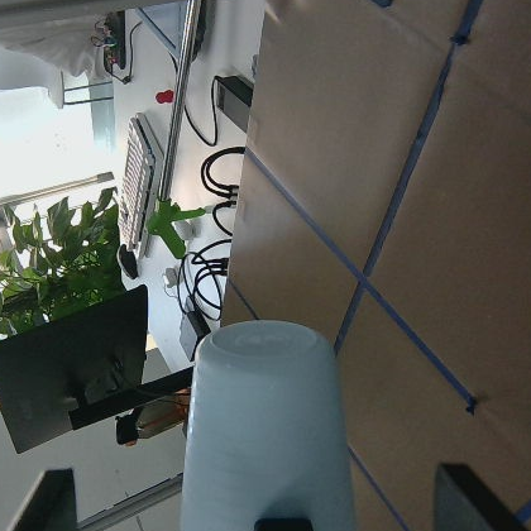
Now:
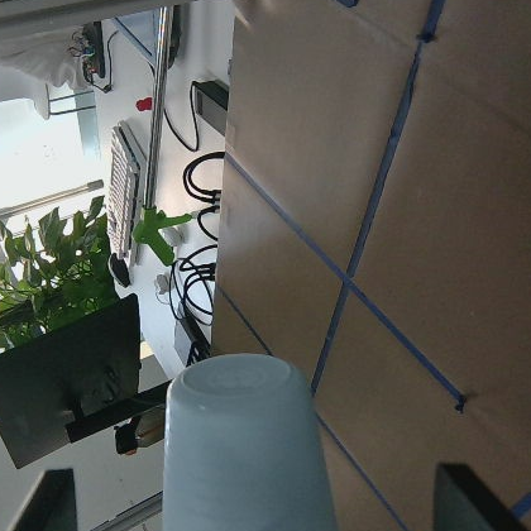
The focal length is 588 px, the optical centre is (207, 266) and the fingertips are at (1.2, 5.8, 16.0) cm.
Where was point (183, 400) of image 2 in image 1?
[212, 359]
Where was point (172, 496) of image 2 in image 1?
[196, 452]
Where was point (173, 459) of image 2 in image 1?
[200, 416]
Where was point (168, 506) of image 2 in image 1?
[192, 462]
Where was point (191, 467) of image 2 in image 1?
[217, 423]
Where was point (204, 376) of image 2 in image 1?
[232, 338]
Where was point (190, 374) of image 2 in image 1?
[219, 336]
